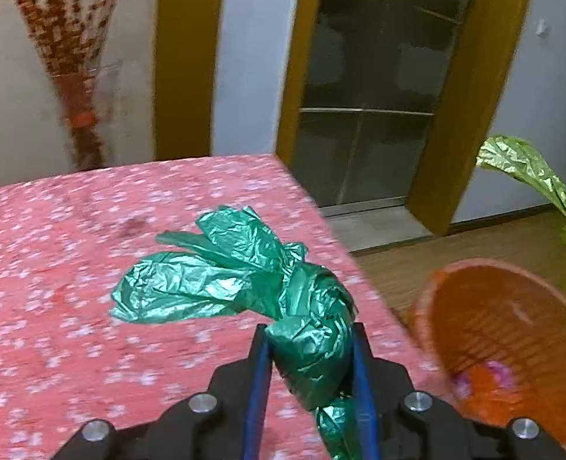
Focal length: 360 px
what is distance of the surface at (x=365, y=312) to the camera Answer: 0.32 m or so.
Is the surface at (x=479, y=388) nearer the camera than the surface at (x=114, y=396) is? Answer: No.
how far between the surface at (x=479, y=32) and the surface at (x=479, y=388) Answer: My estimate is 1.52 m.
How much distance separates the camera from the surface at (x=479, y=32)? Answer: About 1.27 m from the camera.
How much distance lies between the surface at (x=468, y=81) and the surface at (x=365, y=312), point to point? Answer: It comes to 1.53 m.
For this image, determine the depth of the surface at (x=468, y=81). Answer: Around 1.40 m.
Which one's further back, the surface at (x=497, y=110) or the surface at (x=448, y=239)? Answer: The surface at (x=448, y=239), I'd say.
